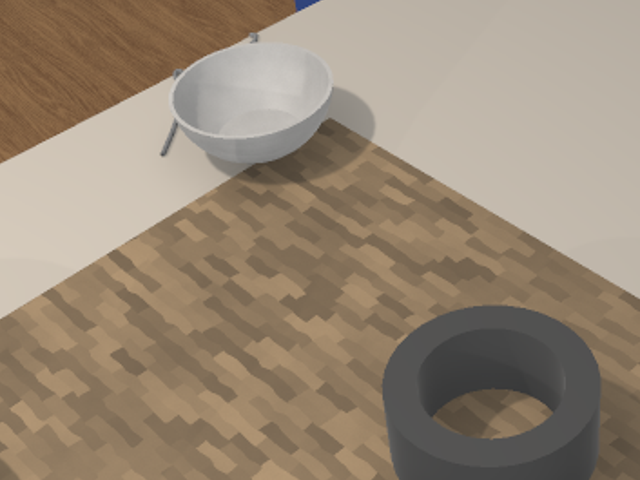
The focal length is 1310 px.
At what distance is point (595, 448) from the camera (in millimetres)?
661

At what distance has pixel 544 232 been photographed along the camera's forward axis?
81.4cm

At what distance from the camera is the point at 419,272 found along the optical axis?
801mm

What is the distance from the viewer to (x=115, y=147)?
93.8 cm

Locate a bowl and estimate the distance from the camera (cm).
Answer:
(252, 100), 94.4 cm

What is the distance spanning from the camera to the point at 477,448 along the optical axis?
2.070 feet

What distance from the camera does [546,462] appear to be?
626 millimetres

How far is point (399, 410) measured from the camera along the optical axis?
0.656 m

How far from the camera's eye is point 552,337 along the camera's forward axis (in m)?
0.680
